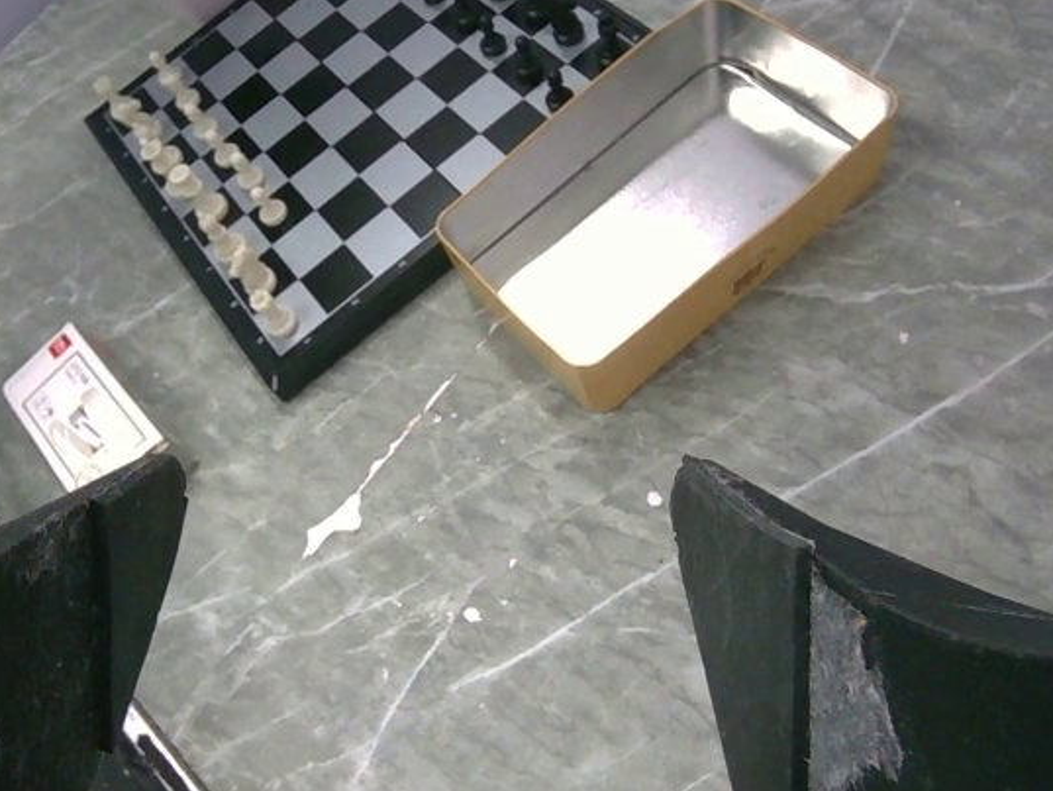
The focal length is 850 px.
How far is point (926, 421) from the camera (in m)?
0.355
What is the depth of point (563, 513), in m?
0.382
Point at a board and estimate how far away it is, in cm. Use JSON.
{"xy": [359, 97], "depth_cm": 50.7}
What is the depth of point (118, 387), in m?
0.443
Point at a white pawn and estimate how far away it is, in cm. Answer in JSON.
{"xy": [279, 318], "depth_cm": 44.4}
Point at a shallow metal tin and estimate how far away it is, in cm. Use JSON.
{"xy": [710, 152], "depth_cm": 43.6}
